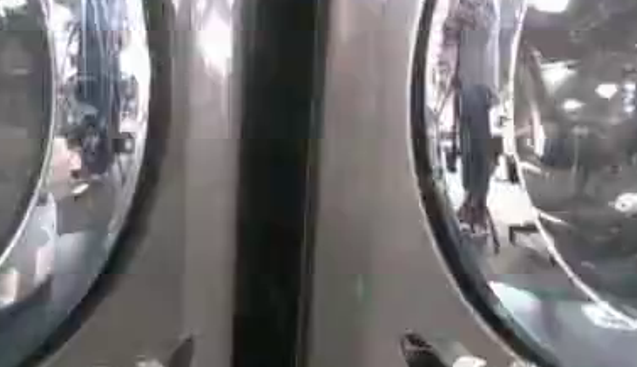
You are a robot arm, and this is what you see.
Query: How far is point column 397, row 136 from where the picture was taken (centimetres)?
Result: 49.1 cm
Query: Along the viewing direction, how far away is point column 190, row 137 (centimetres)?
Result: 47.1 cm
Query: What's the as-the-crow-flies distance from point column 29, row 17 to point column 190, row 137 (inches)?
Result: 6.0 in
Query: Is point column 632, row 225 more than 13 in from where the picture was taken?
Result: yes
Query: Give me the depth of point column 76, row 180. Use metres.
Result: 0.432 m
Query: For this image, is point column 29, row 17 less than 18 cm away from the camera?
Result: no
